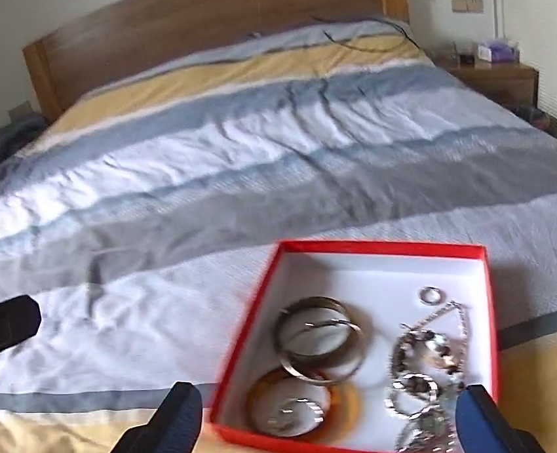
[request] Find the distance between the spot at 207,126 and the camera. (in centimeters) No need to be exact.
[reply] 99 cm or so.
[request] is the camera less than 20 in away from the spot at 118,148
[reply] No.
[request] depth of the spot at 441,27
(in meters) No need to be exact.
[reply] Maybe 1.72 m.
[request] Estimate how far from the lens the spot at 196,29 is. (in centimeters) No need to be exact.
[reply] Close to 169 cm.
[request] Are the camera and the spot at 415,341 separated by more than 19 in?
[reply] No.
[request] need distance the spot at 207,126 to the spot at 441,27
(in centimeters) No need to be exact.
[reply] Just about 142 cm.
